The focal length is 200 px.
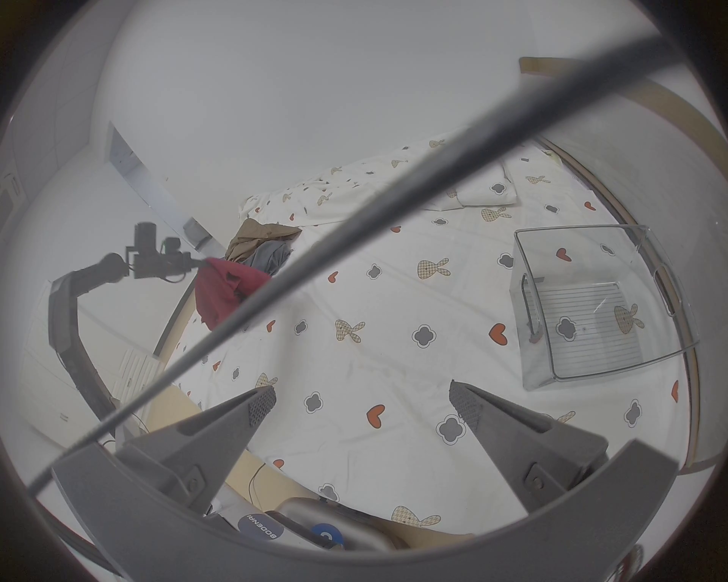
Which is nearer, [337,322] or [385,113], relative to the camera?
[337,322]

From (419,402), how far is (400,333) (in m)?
0.145

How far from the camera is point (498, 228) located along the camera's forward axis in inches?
17.63

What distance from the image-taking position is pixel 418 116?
2.573 feet

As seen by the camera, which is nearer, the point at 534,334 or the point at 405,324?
the point at 534,334

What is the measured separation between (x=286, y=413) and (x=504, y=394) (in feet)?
1.476

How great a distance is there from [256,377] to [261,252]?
19.35 inches

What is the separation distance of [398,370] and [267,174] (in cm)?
153.9

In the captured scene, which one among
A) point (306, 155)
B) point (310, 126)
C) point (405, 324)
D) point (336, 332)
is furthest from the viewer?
point (306, 155)

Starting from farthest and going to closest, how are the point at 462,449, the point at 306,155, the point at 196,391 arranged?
the point at 306,155 > the point at 196,391 > the point at 462,449

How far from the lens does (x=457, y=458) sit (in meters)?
0.233

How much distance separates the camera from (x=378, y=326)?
0.440 m

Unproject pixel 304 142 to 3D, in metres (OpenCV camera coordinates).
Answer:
(-0.364, -0.909, 1.000)

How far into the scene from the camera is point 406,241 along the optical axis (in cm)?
56.0

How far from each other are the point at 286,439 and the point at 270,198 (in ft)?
4.441

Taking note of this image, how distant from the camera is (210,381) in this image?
57.2 centimetres

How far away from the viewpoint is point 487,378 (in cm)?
28.5

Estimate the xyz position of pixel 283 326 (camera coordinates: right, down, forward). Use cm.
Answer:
(-24.6, 10.7, 57.1)

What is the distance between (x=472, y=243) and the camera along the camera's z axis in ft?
1.502

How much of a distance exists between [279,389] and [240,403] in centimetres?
46.0

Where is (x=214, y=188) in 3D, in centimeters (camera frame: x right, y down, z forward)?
(-135.8, -93.2, 139.9)

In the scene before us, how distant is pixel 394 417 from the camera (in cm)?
31.3

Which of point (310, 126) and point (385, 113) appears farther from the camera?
point (310, 126)
